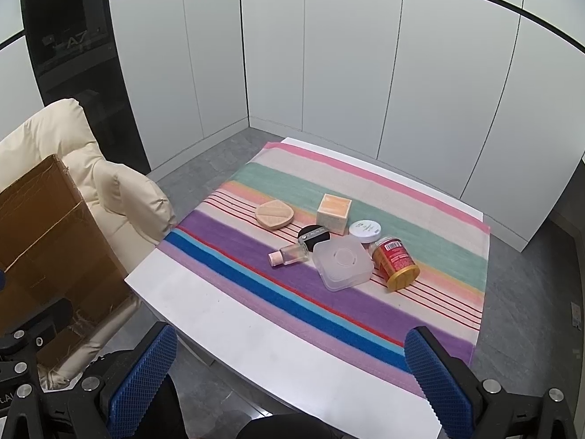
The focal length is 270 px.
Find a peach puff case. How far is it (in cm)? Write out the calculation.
Pixel: (273, 215)
Edge pixels: (258, 222), (291, 207)
Size in pixels = sqrt((291 - 258)^2 + (222 - 207)^2) = 36 px
True size: about 6.8 cm
Depth = focal length * true size / size in pixels = 270 * 6.8 / 36 = 51.0 cm
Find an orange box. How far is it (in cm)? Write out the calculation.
Pixel: (335, 208)
Edge pixels: (329, 230), (337, 197)
Size in pixels = sqrt((337 - 329)^2 + (230 - 197)^2) = 34 px
True size: about 6.1 cm
Depth = focal length * true size / size in pixels = 270 * 6.1 / 34 = 48.4 cm
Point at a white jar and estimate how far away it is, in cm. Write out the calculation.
Pixel: (364, 230)
Edge pixels: (348, 231), (380, 231)
Size in pixels = 380 - 348 = 32 px
True size: about 5.5 cm
Depth = focal length * true size / size in pixels = 270 * 5.5 / 32 = 46.4 cm
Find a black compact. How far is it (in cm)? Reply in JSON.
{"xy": [313, 236], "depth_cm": 46.0}
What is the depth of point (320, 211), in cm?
45.9
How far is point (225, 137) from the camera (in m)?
1.603
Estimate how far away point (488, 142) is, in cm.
85.6
